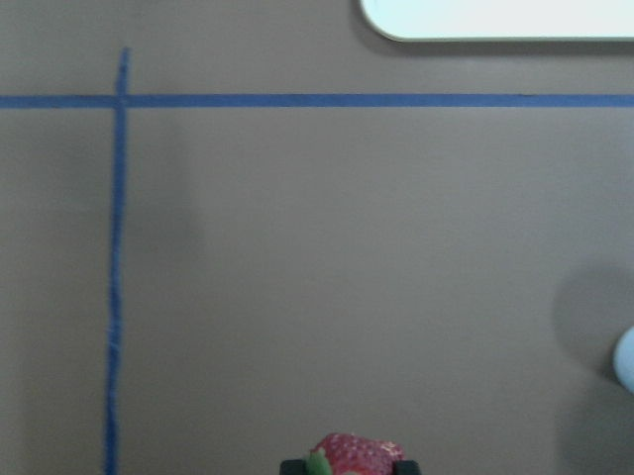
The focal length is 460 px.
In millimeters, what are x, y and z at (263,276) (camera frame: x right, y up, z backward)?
(-40, -27, -341)

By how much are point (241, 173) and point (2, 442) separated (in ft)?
0.858

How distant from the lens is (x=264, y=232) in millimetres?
342

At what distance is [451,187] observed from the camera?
348 millimetres

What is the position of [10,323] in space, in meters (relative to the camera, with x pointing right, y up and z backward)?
(-0.223, -0.060, -0.334)

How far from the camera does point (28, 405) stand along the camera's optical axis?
1.091 feet

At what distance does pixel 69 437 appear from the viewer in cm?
33.3

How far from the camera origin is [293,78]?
345mm

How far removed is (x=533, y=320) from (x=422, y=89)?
0.194 m

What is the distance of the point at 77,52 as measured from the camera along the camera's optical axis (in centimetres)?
34.0

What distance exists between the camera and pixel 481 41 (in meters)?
0.349

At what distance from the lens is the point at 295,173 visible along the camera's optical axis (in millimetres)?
343

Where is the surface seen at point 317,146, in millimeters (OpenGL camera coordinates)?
(0, 70, -344)

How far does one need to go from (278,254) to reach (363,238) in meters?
0.064

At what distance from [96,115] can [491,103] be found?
296mm

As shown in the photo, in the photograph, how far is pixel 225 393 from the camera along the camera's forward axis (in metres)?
0.338

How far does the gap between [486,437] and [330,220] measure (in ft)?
0.659

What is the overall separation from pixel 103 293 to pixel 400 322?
0.721 ft
